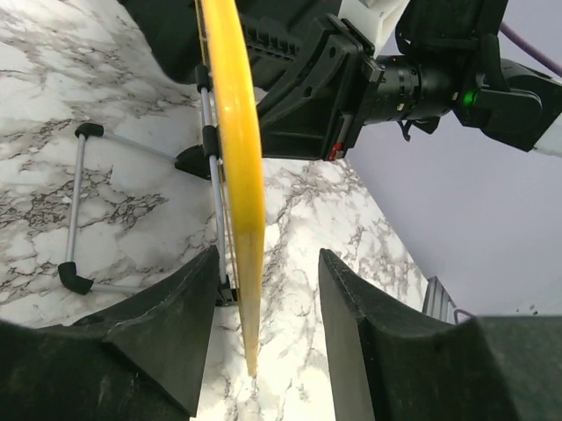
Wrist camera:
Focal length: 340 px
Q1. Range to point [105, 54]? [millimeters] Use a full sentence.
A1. From the lens, point [105, 54] is about 374 mm away.

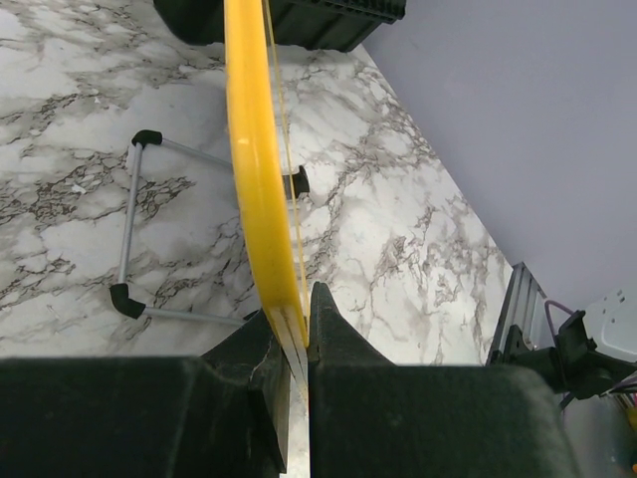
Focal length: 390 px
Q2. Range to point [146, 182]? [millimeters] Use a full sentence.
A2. From the lens, point [146, 182] is about 303 mm away.

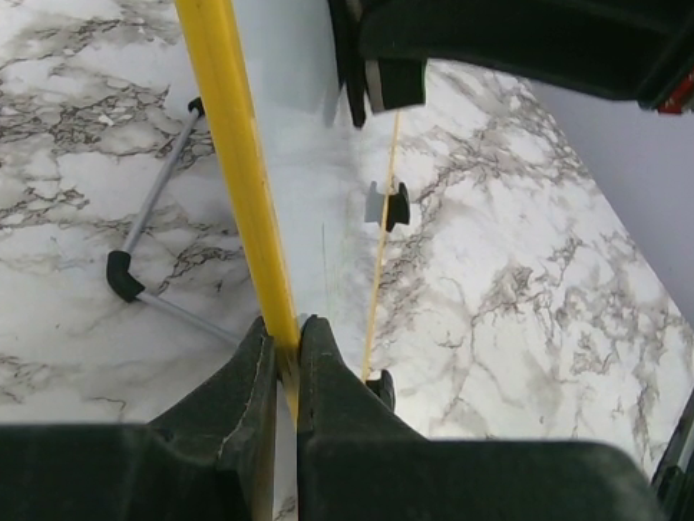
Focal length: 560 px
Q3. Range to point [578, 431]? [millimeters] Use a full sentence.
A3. From the lens, point [578, 431] is about 462 mm away.

